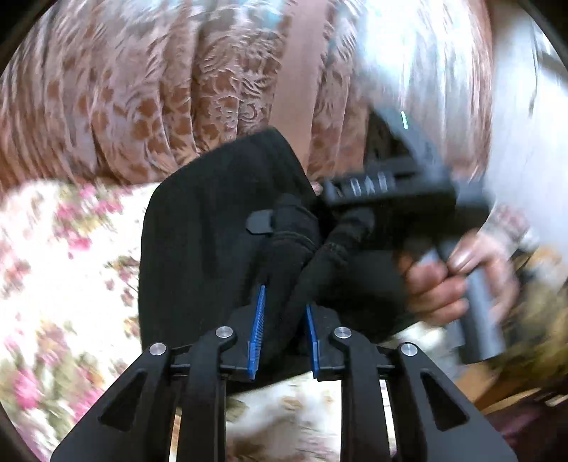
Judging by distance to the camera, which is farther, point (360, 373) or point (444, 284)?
point (444, 284)

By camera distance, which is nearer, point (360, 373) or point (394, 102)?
point (360, 373)

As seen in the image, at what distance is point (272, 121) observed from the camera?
0.45m

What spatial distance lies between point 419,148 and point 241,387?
9.12 inches

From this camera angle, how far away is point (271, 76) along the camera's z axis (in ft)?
1.34

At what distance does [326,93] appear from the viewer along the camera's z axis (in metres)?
0.45

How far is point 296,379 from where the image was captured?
0.564ft

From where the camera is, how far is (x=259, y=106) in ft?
1.50

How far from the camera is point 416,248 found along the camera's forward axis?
13.2 cm

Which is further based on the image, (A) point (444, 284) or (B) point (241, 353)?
(A) point (444, 284)

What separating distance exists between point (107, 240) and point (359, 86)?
677mm

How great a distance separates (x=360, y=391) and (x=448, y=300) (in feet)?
0.35

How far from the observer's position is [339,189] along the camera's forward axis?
0.11m

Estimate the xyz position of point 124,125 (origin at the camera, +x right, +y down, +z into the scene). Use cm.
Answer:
(-32.4, -22.7, 31.1)

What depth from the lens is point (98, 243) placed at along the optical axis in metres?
0.25

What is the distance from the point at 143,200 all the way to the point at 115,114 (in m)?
0.20

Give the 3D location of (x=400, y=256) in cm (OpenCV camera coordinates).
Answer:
(8.3, 1.3, 14.1)
